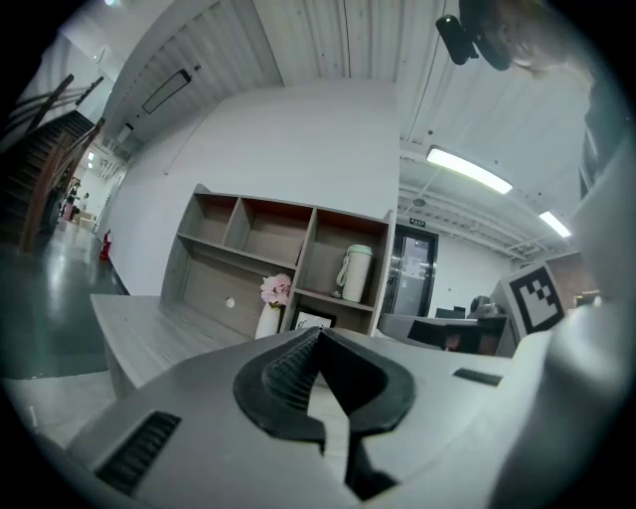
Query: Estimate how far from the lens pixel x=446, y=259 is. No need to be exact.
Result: 2.8 m
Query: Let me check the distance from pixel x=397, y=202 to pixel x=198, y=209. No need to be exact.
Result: 0.9 m
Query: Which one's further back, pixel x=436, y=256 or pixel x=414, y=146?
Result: pixel x=436, y=256
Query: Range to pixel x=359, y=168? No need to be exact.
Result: 0.7 m
